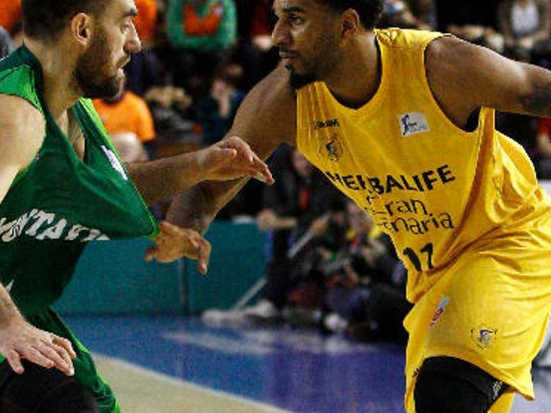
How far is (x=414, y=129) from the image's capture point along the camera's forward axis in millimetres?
4486

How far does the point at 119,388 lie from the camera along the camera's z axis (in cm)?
804

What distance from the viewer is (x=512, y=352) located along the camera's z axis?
4.40 metres

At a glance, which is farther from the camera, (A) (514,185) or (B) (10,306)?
(A) (514,185)

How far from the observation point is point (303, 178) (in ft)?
38.4

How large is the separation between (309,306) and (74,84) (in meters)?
7.70

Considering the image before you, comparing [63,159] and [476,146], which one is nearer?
[63,159]

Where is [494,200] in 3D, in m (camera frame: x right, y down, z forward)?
(0.72, -0.02, 4.67)

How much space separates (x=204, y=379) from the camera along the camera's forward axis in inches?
333

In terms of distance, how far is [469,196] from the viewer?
15.3 feet

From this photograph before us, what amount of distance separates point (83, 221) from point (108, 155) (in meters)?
0.23

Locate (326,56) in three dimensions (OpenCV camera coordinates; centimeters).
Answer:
(16, -48, 455)

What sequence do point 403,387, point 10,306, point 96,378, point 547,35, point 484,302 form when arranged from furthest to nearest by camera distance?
point 547,35 > point 403,387 > point 484,302 > point 96,378 > point 10,306

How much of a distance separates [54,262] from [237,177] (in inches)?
28.4

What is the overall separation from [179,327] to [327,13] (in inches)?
283

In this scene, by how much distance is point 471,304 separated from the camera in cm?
443

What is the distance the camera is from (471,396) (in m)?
4.23

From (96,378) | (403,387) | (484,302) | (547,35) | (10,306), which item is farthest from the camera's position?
(547,35)

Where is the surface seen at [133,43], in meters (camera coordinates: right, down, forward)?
(-0.38, -0.43, 3.77)

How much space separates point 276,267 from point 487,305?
7264 mm

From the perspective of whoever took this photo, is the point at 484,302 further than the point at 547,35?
No

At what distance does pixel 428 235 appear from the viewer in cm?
467

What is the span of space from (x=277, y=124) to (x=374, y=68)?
1.30ft
